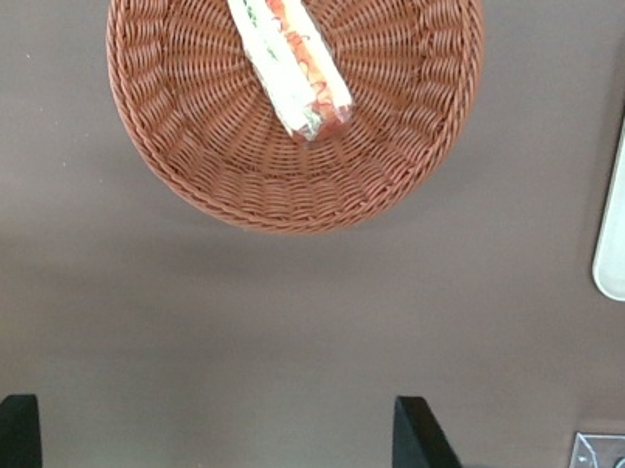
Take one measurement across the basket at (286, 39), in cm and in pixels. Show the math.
Physical size ≈ 28.9 cm
Edge pixels: (107, 39), (481, 39)
Apparent size = 481 - 107 = 374 px
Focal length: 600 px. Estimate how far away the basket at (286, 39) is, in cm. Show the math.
Distance = focal length · physical size / apparent size = 600 · 28.9 / 374 = 46.4 cm
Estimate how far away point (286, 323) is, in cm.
60.2
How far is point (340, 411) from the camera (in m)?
0.632
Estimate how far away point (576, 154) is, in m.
0.542
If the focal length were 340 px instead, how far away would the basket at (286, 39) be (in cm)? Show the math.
Distance = focal length · physical size / apparent size = 340 · 28.9 / 374 = 26.3 cm
